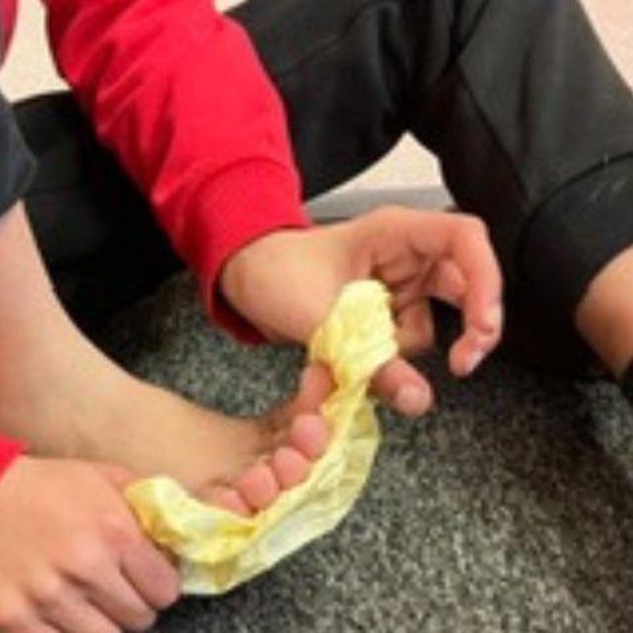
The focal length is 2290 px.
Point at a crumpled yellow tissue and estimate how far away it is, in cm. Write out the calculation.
Position in the image: (307, 503)
Edge pixels: (183, 590), (392, 321)
Size in the image = √((392 − 183)² + (590 − 321)²) = 341 px
Physical size ≈ 16.4 cm
Depth = focal length × physical size / size in the image = 2290 × 16.4 / 341 = 110.1 cm
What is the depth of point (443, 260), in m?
1.113
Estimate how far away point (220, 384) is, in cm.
135.0
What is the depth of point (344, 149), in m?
1.353
